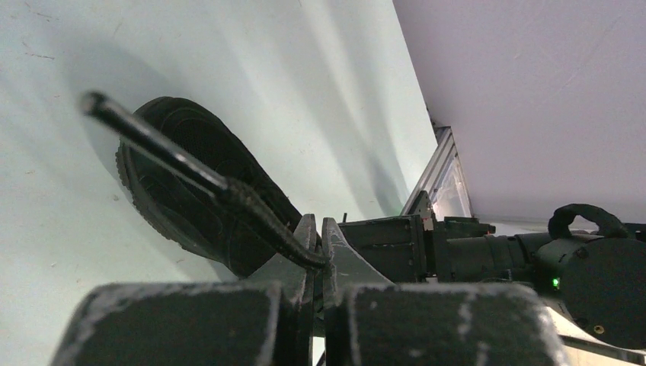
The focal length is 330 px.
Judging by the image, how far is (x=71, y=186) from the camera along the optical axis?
0.235 meters

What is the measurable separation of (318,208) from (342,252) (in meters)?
0.336

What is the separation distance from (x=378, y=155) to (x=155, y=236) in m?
0.365

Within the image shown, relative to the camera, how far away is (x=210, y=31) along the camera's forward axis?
1.050 ft

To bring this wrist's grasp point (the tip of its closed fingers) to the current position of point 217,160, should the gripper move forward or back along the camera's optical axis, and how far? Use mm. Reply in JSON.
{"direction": "forward", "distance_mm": 98}

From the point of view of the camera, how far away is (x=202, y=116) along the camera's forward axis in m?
0.250

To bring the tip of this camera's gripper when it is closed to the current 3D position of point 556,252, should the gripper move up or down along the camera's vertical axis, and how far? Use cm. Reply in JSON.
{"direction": "down", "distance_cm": 2.7}

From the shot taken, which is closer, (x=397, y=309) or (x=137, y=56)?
(x=397, y=309)

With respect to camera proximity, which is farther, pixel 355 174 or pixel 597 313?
pixel 355 174

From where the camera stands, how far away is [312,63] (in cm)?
43.0

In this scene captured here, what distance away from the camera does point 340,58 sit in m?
0.472

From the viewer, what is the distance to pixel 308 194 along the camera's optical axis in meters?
0.421

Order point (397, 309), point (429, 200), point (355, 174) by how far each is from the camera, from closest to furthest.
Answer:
point (397, 309), point (355, 174), point (429, 200)

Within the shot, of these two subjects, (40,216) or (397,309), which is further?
(40,216)

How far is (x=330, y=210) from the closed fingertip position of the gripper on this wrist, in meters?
0.305

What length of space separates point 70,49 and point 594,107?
77.4 centimetres

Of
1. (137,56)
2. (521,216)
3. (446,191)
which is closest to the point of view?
(137,56)

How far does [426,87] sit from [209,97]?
0.559m

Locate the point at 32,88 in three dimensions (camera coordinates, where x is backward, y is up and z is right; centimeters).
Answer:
(-22.0, 6.5, -19.9)

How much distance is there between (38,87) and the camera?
0.730 feet

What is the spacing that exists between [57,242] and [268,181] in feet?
0.513

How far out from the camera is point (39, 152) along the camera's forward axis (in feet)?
0.729

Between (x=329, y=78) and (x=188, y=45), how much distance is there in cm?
20.2

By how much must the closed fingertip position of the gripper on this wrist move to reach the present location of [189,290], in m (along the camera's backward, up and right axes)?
(0.116, 0.007, -0.012)

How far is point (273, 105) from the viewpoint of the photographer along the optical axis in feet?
1.242

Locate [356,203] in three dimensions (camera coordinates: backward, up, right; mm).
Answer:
(-499, -30, 48)

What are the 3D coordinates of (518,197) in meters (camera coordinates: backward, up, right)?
(-0.808, -0.033, 0.479)
